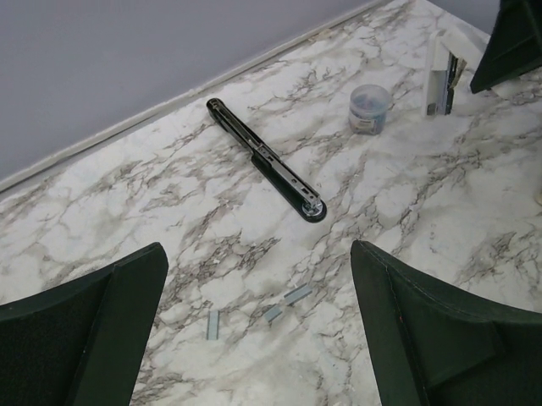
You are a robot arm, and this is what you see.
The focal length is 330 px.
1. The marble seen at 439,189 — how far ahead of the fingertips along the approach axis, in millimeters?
roughly 237 millimeters
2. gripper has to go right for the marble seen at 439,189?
yes
